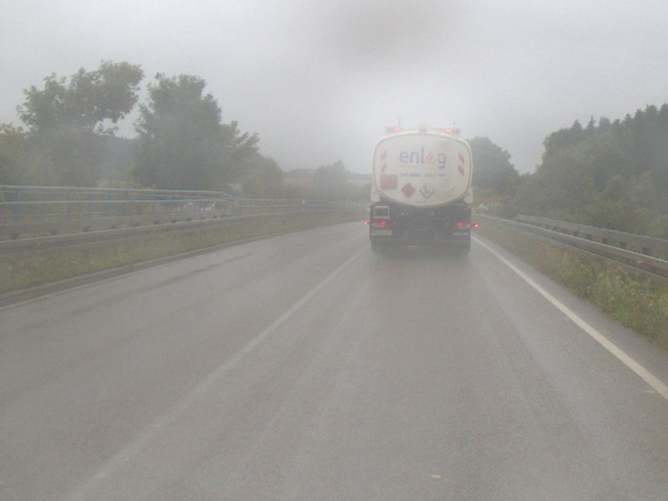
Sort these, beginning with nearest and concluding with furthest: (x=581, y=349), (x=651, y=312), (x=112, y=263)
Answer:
(x=581, y=349), (x=651, y=312), (x=112, y=263)

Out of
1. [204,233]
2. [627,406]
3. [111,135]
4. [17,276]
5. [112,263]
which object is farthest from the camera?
[111,135]

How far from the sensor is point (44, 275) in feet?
60.2

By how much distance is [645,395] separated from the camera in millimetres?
8705

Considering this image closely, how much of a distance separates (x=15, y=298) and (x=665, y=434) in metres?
11.6

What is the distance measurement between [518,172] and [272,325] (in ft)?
48.3

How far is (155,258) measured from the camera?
25.3 m

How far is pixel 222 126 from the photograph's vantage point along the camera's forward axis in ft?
202

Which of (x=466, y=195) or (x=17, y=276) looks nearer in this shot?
(x=17, y=276)

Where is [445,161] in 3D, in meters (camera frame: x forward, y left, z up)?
(27.16, -2.62, 1.99)

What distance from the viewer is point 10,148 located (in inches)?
1414

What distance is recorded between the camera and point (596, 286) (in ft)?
56.4

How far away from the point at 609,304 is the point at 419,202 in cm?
1209

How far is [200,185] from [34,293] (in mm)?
44816

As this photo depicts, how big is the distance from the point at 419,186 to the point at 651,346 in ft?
51.6

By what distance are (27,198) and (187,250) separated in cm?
940

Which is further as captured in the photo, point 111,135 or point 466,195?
point 111,135

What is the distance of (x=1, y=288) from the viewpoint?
16617mm

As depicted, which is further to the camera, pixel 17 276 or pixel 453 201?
pixel 453 201

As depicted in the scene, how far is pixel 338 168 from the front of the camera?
27.4 m

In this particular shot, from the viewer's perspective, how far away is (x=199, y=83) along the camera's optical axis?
6145 centimetres

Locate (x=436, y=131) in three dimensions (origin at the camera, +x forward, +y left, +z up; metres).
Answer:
(27.08, -2.38, 2.66)

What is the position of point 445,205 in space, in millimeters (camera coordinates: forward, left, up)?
(27234, -2625, 1006)
